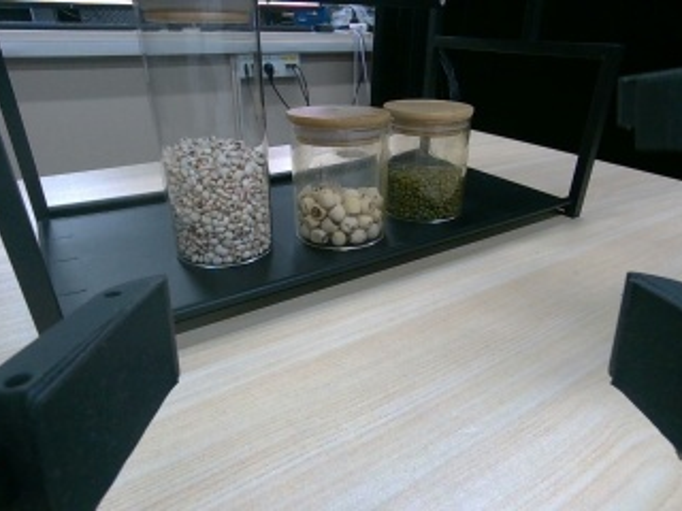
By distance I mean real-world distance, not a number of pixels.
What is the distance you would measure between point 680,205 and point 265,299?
448 mm

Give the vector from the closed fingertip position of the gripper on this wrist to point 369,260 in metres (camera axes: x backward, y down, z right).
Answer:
(-0.204, -0.004, 0.006)

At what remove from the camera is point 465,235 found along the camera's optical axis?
1.189 ft

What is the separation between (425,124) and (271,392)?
0.23 meters

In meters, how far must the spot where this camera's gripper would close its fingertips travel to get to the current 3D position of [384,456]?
0.10

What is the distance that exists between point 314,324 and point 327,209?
0.09 m

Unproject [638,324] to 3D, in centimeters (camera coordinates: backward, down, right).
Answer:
(-8.4, 1.3, 5.6)

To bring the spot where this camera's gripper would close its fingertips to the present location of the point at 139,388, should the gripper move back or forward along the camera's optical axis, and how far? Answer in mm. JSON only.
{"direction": "back", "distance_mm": 34}

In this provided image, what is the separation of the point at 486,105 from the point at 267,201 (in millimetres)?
1078

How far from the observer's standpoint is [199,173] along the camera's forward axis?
0.924ft

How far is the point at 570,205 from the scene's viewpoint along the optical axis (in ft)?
1.38

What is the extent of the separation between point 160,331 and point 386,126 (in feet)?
0.86

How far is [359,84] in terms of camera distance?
7.520 feet

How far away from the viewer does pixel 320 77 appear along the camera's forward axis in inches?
89.03

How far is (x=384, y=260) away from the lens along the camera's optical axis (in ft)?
1.06

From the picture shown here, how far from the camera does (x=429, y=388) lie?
0.732 ft

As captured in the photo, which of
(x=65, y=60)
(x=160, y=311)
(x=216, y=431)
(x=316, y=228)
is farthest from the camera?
(x=65, y=60)

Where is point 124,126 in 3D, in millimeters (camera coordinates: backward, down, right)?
(-1778, -490, -821)

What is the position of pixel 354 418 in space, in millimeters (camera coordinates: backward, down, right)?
(-205, 72, 6)

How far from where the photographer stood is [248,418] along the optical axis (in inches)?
8.04

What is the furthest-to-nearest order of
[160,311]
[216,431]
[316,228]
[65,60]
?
[65,60]
[316,228]
[216,431]
[160,311]

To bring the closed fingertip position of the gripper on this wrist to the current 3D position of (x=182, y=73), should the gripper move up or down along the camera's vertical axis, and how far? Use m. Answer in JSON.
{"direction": "up", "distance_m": 0.108}

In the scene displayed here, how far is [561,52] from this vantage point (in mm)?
386

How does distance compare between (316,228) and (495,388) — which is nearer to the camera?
(495,388)

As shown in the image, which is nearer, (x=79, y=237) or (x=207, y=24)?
(x=207, y=24)

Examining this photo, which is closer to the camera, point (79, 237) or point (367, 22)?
point (79, 237)

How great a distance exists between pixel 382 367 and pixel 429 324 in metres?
0.05
